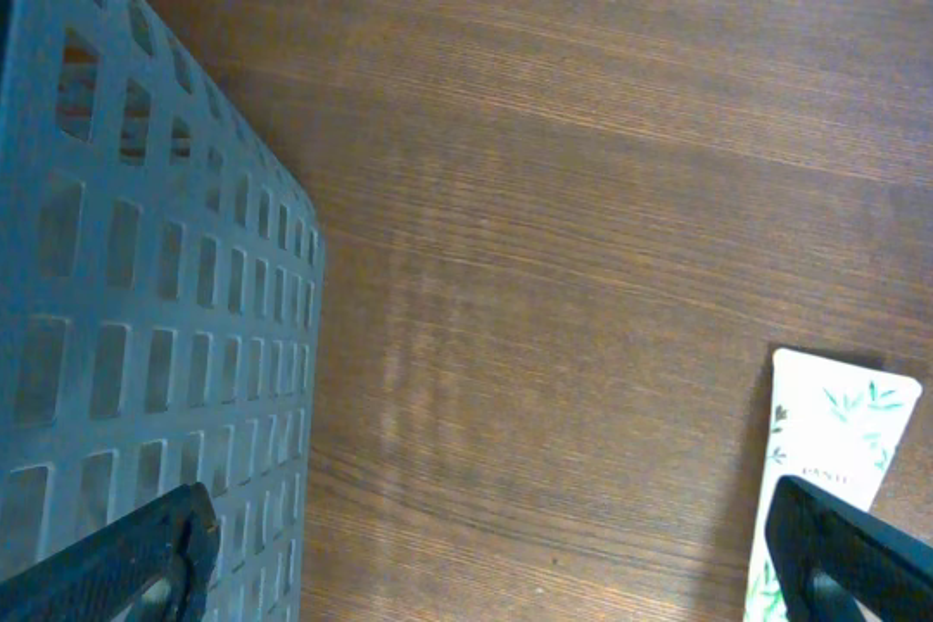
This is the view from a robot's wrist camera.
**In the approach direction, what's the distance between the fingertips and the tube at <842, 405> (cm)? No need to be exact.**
The tube at <842, 405>: 20 centimetres.

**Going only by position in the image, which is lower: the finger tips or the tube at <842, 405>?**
In the image, the finger tips appear lower than the tube at <842, 405>.

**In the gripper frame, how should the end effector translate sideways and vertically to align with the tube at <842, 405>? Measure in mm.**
Shift 206 millimetres right and 123 millimetres down.

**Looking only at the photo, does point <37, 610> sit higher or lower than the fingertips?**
In the photo, point <37, 610> appears lower than the fingertips.

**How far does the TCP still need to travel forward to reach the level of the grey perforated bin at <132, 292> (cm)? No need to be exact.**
Close to 8 centimetres.

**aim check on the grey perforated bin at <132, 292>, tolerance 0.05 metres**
No.

